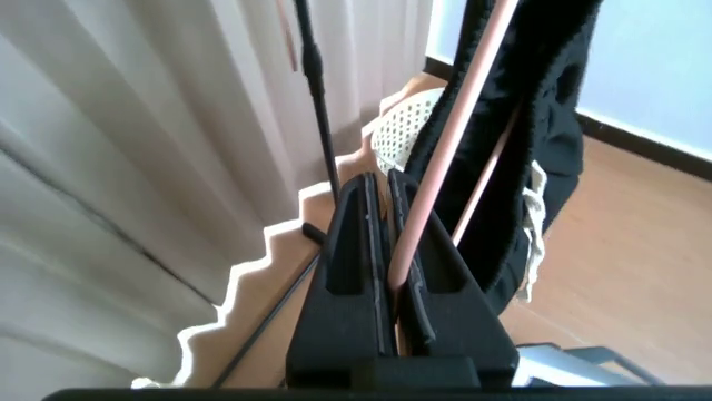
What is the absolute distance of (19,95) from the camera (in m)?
0.542

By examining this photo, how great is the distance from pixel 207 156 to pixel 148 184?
157mm

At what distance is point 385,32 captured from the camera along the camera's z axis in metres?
1.280

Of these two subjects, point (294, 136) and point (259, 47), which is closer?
point (259, 47)

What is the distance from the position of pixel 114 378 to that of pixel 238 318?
36.6cm

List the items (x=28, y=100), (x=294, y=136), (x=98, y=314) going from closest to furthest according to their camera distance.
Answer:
(x=28, y=100) < (x=98, y=314) < (x=294, y=136)

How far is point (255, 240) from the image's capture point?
124.2cm

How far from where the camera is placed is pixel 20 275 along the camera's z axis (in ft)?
2.118

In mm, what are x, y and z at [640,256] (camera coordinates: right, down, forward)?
(951, 184, 1186)

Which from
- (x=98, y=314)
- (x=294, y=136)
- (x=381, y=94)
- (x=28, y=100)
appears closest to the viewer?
(x=28, y=100)

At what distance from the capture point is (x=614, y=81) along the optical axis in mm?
1298

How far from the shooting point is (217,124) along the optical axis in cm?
91.0

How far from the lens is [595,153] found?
4.768ft

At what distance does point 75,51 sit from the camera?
572mm

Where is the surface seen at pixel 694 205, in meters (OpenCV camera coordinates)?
(1.202, 0.017, 1.263)

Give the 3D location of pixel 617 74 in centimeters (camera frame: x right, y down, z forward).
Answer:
(94.2, -44.6, 127.4)

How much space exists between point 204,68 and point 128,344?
2.379ft

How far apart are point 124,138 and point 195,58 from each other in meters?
0.215

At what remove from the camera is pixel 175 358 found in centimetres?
111.6

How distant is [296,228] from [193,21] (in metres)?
0.825

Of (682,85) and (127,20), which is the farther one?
(682,85)

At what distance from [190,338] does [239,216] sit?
17.45 inches

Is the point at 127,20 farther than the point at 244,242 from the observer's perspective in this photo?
No
